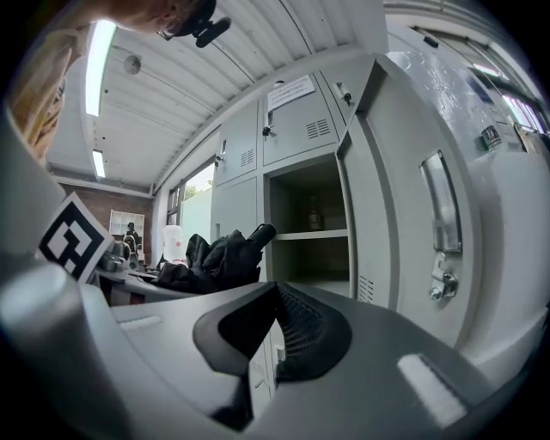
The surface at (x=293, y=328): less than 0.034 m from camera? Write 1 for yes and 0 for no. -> 0
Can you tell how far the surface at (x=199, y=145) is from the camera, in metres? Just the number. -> 1.779
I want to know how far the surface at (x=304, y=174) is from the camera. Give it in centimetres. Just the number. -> 44.1
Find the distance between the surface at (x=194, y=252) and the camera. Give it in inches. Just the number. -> 7.2
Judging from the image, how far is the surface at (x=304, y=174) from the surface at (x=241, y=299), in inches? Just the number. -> 17.3
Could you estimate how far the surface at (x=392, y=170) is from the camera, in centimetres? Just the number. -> 13.2
